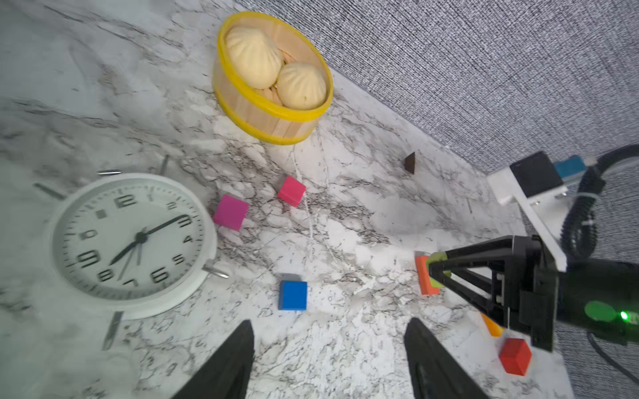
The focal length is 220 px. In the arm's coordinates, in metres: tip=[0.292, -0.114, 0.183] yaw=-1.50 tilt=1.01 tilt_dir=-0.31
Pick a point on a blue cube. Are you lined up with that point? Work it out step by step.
Blue cube: at (291, 288)
Where the gripper would land if it went straight down: (240, 324)
Error right in the image ~ 0.049 m
Error up in the image ~ 0.034 m
Image right, in the arm's axes = (cos(yaw), sin(yaw)) = (cos(-1.50), sin(-1.50)) = (0.071, -0.997)
Image up, in the arm's axes = (-sin(yaw), cos(yaw)) = (0.997, 0.071)
Move = error right * image right + error up * image up = 0.049 * (0.071, -0.997) + 0.034 * (0.997, 0.071) = (0.037, -0.046) m
Goal = tip + move = (0.292, -0.114) + (0.037, -0.046) = (0.329, -0.160) m
Distance to move = sqrt(0.037**2 + (-0.046)**2) = 0.059 m
Lined up (within 0.02 m)? 0.059 >= 0.02, so no
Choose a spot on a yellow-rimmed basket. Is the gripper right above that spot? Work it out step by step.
Yellow-rimmed basket: at (280, 125)
Where the gripper would land if it went straight down: (240, 324)
Error right in the image ~ 0.010 m
Error up in the image ~ 0.225 m
Image right, in the arm's axes = (cos(yaw), sin(yaw)) = (cos(-1.50), sin(-1.50)) = (0.071, -0.997)
Image up, in the arm's axes = (-sin(yaw), cos(yaw)) = (0.997, 0.071)
Move = error right * image right + error up * image up = 0.010 * (0.071, -0.997) + 0.225 * (0.997, 0.071) = (0.225, 0.006) m
Goal = tip + move = (0.292, -0.114) + (0.225, 0.006) = (0.517, -0.108) m
Distance to move = sqrt(0.225**2 + 0.006**2) = 0.225 m
Lined up (within 0.02 m)? 0.225 >= 0.02, so no
